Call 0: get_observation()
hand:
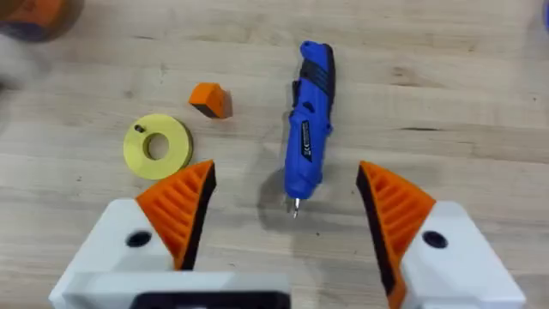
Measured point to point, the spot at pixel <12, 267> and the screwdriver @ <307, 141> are 44 cm apart.
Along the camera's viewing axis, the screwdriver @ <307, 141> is 39 cm out.
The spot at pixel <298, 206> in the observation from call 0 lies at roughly 42 cm from the camera.
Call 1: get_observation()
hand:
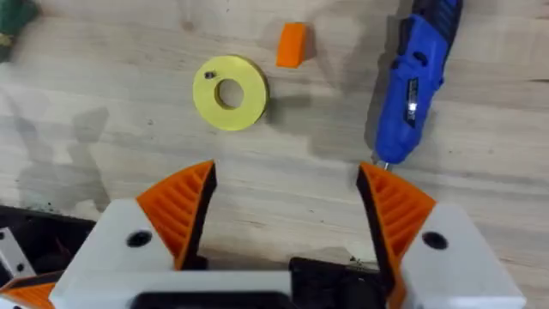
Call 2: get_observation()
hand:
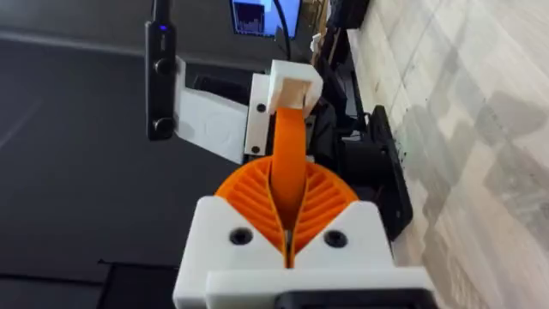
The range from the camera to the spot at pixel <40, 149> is 269 cm.
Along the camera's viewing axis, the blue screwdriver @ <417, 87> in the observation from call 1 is 32 cm out.
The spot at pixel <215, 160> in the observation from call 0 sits 43 cm from the camera.
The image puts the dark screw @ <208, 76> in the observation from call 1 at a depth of 36 cm.
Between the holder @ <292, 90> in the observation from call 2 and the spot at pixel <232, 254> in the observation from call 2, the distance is 13 cm.
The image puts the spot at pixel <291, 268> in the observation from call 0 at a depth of 42 cm.
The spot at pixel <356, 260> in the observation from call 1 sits 44 cm from the camera.
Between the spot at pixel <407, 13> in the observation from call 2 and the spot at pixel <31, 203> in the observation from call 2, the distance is 291 cm.
